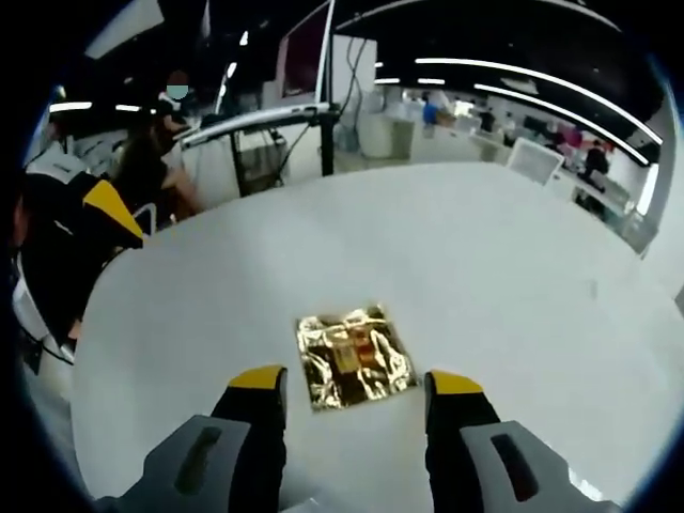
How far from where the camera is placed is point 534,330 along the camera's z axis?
0.454 feet

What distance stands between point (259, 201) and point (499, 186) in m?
0.509

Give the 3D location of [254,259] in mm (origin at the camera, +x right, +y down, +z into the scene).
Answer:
(-97, -7, 202)

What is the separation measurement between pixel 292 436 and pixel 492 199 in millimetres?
444

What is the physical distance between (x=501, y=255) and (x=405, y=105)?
294.8cm

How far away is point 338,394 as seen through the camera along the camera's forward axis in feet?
0.364

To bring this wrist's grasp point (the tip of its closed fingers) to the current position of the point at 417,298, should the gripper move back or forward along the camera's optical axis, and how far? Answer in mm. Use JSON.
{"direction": "forward", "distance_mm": 41}

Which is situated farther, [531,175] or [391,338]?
[531,175]

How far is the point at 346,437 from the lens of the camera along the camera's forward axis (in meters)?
0.092

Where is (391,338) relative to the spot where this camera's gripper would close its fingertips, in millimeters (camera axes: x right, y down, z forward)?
(12, -8, 14)

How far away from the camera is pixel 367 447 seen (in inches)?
3.44

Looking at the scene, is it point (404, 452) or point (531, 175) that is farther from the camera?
point (531, 175)

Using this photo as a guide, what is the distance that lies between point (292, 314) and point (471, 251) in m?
0.188

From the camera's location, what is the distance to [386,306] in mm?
163

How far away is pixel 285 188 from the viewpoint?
0.345 meters

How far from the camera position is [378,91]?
9.014 feet

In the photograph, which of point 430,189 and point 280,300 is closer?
point 280,300

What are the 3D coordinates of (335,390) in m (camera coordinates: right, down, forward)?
(-0.012, 0.069, 0.113)

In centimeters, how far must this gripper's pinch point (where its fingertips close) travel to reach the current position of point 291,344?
5.4

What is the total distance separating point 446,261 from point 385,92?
400.4 centimetres

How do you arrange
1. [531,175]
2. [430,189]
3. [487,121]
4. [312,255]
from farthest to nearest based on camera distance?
[487,121], [531,175], [430,189], [312,255]

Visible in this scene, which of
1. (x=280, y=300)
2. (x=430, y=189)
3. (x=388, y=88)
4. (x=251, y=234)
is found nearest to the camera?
(x=280, y=300)

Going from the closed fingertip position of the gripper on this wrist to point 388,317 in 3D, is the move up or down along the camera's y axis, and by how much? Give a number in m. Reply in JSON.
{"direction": "up", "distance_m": 0.019}

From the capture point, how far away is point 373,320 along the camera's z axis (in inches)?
6.01

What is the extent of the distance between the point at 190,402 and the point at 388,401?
0.121m

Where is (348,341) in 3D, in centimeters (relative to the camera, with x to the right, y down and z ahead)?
(-0.5, 4.8, 13.8)

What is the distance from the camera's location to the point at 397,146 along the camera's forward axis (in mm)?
2834
